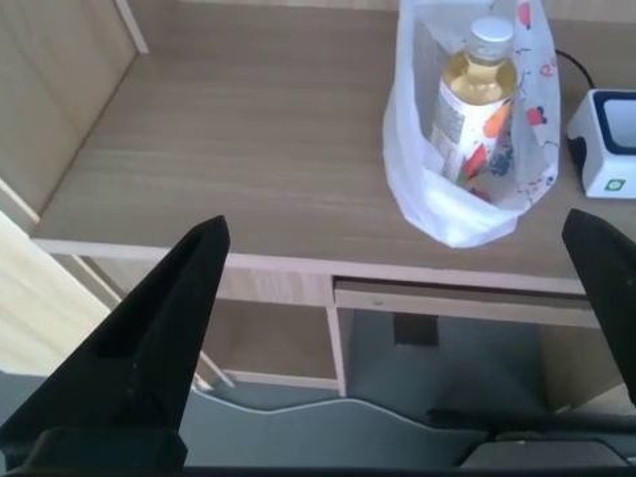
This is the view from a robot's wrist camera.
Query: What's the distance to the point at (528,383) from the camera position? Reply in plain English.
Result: Relative to the camera, the point at (528,383) sits at a depth of 41.5 in.
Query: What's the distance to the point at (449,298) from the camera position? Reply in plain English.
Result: Relative to the camera, the point at (449,298) sits at a depth of 20.5 in.
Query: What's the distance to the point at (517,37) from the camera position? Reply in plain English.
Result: Relative to the camera, the point at (517,37) sits at a depth of 19.6 in.
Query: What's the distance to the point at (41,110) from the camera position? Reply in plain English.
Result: Relative to the camera, the point at (41,110) sits at a depth of 20.0 in.
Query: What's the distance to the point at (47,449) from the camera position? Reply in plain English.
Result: Relative to the camera, the point at (47,449) sits at a depth of 2.6 in.
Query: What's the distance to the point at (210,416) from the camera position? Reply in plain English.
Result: Relative to the camera, the point at (210,416) sits at a depth of 42.2 in.
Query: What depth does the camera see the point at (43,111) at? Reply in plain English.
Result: Measured from the camera, the point at (43,111) is 20.1 in away.
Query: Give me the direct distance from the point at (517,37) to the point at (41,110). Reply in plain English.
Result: The actual distance between the point at (517,37) and the point at (41,110) is close to 21.2 in.
